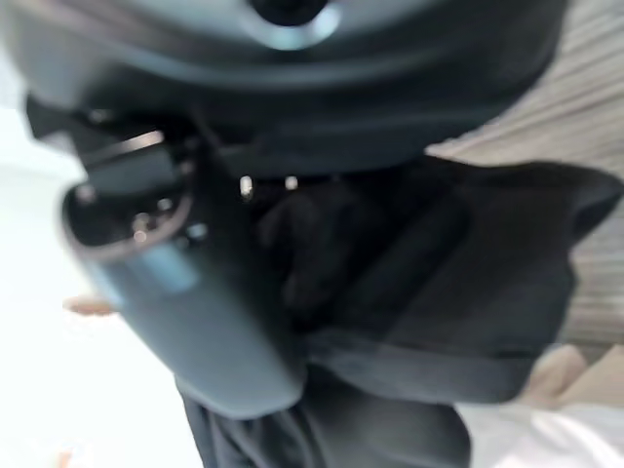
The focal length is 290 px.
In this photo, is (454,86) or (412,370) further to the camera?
(412,370)

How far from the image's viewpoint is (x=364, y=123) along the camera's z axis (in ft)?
0.20

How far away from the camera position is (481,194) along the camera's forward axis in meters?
0.08

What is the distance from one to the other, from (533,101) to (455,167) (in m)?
0.73

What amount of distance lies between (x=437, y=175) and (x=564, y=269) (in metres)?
0.04

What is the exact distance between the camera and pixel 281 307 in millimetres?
70

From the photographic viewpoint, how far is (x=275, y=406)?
0.258ft

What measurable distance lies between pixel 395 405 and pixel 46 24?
113 millimetres

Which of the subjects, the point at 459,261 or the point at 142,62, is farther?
the point at 459,261

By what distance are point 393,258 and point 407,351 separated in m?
0.03

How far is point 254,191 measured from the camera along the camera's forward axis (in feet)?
0.30

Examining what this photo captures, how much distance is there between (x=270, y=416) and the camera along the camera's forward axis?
92mm

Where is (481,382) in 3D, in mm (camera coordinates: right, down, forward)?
(46, 37, 79)

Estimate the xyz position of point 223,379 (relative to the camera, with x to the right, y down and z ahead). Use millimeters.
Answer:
(-20, 31, 68)

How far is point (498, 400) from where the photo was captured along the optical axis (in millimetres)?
77

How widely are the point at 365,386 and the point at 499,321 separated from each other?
0.04m

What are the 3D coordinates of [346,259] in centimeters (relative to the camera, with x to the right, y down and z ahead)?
(1.0, 0.4, 8.3)

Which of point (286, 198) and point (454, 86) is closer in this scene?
point (454, 86)

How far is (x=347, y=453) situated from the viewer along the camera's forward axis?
9.5 centimetres

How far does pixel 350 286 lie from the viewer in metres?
0.08

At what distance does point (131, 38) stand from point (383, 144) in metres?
0.05
